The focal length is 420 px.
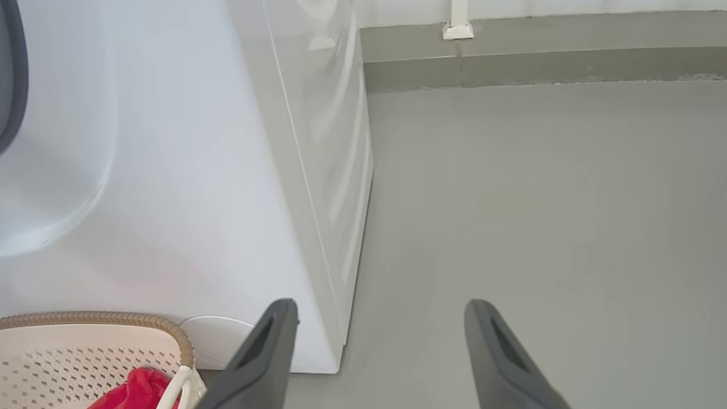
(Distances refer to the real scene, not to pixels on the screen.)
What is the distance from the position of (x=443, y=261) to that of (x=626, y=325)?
0.250 metres

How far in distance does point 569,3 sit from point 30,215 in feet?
4.201

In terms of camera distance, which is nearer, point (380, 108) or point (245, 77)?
point (245, 77)

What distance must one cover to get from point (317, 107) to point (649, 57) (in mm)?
915

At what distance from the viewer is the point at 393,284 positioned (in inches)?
23.45

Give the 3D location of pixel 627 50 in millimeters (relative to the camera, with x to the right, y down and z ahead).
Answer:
(579, -335, 980)

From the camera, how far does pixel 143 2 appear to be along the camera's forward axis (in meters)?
0.239

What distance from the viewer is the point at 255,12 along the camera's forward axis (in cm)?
26.4

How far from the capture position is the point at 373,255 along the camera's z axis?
0.643 meters

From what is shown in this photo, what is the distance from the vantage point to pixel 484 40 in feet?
3.604

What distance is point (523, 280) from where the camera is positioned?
0.577 metres

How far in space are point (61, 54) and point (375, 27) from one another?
3.405ft

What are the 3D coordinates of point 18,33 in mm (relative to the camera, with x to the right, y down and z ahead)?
(-215, -106, 277)

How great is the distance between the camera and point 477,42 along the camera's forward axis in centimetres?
109.5

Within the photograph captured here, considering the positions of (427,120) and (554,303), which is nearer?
(554,303)

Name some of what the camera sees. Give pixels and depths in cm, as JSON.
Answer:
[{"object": "grey gasket", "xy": [3, 63], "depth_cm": 28.7}]

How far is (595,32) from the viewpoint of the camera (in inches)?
42.32

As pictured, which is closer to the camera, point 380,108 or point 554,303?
point 554,303
